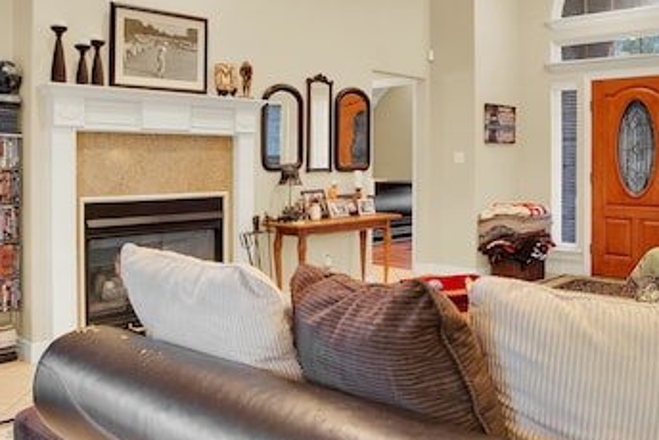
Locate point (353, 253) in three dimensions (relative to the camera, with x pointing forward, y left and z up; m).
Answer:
(6.12, -0.22, -0.30)

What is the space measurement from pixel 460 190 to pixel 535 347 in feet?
18.3

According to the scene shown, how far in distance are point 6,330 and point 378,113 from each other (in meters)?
8.01

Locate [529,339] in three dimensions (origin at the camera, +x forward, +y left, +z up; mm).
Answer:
(1124, -334, -198)

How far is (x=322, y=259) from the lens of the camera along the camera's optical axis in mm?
5791

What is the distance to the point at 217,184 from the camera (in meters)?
4.92

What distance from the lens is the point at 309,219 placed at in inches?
210

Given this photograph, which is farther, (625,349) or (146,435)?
(146,435)

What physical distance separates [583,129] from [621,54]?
803mm

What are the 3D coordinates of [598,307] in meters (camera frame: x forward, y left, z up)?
(1.11, -0.45, -0.14)

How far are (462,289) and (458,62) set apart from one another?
3663 mm

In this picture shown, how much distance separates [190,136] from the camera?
4.71m

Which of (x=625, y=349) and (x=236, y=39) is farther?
(x=236, y=39)

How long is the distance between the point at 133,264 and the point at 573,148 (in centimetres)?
599

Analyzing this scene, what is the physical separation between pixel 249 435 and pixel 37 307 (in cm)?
325

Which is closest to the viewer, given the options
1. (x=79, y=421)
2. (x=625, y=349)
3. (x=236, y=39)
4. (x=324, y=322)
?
(x=625, y=349)

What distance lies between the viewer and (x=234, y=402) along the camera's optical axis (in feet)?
4.05

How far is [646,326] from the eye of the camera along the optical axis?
1.04m

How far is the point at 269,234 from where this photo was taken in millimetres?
5277

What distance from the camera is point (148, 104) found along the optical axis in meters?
4.34

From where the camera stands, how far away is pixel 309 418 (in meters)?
1.14

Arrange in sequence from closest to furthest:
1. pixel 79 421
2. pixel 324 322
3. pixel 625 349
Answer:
pixel 625 349, pixel 324 322, pixel 79 421

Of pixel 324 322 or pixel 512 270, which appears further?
pixel 512 270
